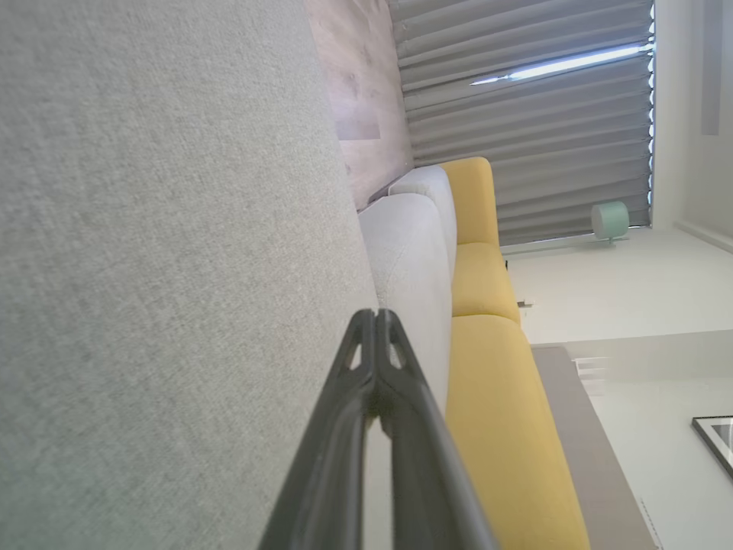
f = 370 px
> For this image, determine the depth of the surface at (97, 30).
about 0.14 m
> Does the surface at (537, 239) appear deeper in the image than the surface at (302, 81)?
yes
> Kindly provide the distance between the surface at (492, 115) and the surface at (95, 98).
about 3.69 m
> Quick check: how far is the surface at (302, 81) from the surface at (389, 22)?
about 3.49 m
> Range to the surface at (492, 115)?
about 3.34 m
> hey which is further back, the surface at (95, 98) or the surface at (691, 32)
the surface at (691, 32)
